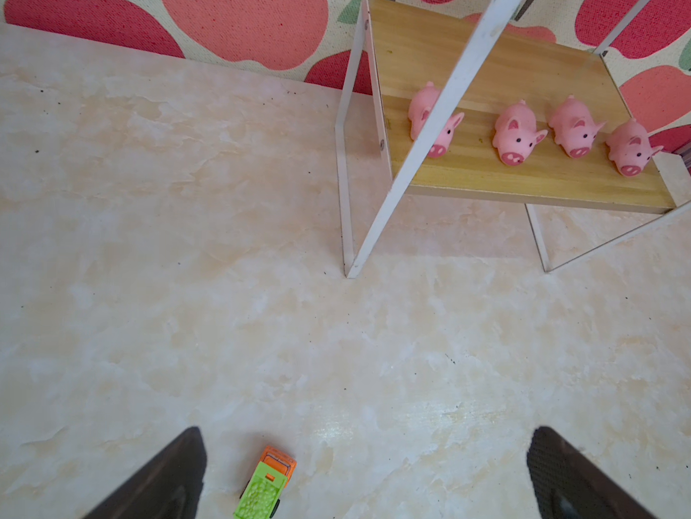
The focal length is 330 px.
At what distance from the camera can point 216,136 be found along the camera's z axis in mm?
403

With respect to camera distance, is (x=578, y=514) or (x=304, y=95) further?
(x=304, y=95)

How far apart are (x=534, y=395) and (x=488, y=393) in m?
0.061

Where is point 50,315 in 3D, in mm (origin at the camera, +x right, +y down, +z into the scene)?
(-250, 44, 304)

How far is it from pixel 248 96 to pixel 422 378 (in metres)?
0.385

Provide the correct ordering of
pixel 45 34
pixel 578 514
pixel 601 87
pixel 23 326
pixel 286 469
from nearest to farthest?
pixel 578 514 < pixel 286 469 < pixel 23 326 < pixel 601 87 < pixel 45 34

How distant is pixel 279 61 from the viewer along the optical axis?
457mm

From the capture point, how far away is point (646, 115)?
22.49 inches

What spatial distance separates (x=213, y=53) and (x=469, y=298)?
0.441m

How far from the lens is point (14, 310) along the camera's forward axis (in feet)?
0.983

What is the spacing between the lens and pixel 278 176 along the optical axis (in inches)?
15.82

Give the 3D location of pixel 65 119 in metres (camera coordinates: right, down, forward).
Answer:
(-0.294, -0.139, 0.371)

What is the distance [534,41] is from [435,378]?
36.0 centimetres

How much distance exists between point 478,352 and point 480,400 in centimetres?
4.8

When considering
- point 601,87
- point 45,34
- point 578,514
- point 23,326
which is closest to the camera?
point 578,514

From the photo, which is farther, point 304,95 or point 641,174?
point 304,95

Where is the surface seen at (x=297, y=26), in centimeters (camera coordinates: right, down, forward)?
(-5.9, -27.4, 41.8)

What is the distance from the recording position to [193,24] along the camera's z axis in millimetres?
411

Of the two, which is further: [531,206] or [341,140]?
[531,206]

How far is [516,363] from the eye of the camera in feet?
1.248

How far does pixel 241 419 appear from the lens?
30.4cm

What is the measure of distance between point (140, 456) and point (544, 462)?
12.05 inches

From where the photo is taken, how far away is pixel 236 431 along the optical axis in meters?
0.300
